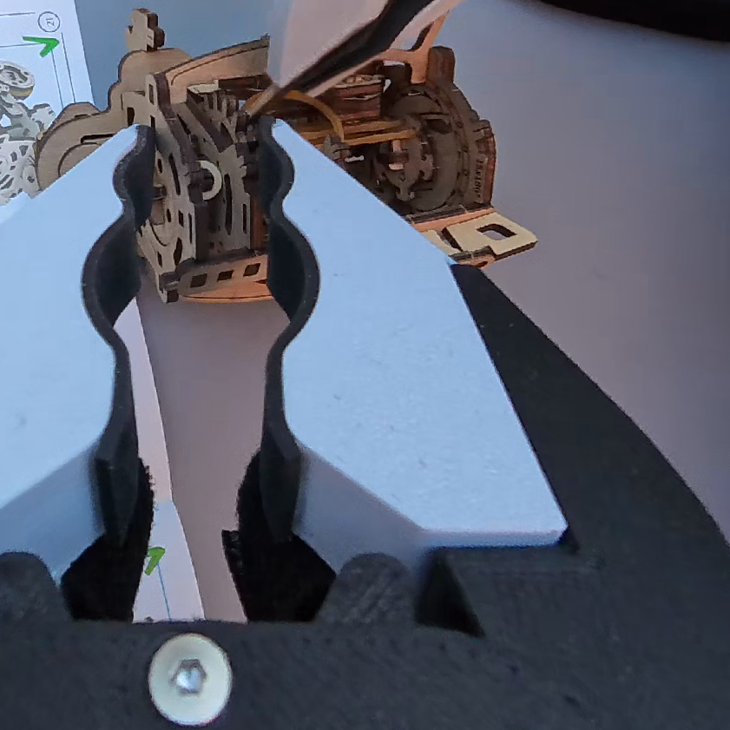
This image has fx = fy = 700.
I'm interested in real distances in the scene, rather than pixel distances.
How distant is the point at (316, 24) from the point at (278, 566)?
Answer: The estimated distance from the point at (316, 24) to the point at (278, 566) is 0.153 m.
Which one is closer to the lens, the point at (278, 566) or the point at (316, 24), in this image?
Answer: From the camera's viewpoint, the closer of the point at (278, 566) and the point at (316, 24) is the point at (316, 24).
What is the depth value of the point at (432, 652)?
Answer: From the lens, the point at (432, 652) is about 0.060 m away.
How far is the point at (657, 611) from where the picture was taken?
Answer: The range from the camera to the point at (657, 611) is 0.071 m.
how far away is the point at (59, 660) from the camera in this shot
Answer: The camera sees the point at (59, 660) at a depth of 0.054 m.
